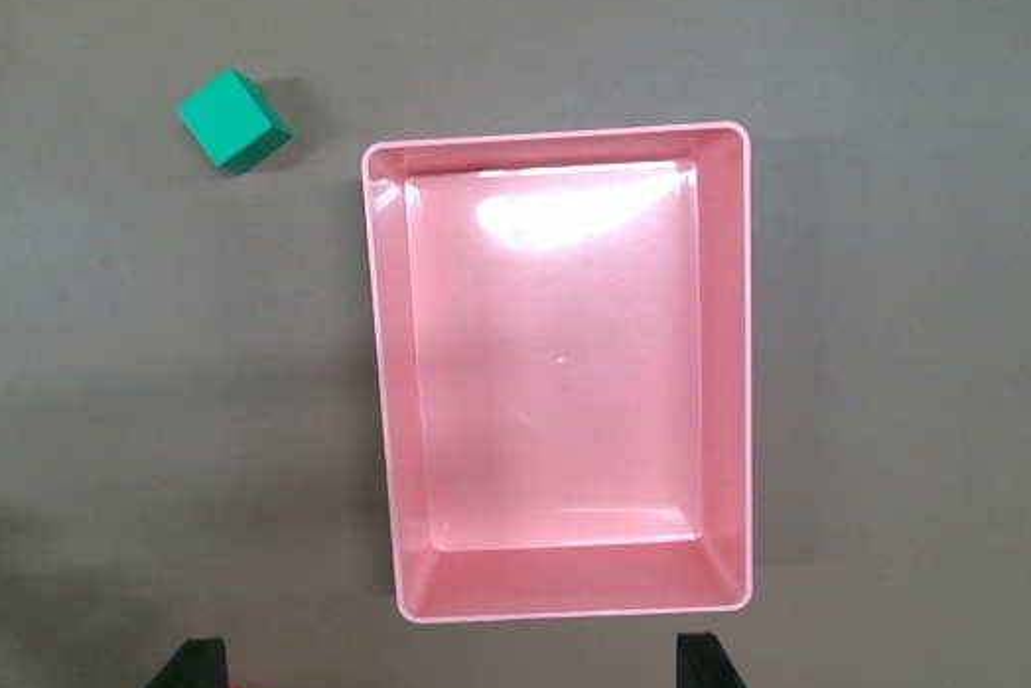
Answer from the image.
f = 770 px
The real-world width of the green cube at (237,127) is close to 0.055m.
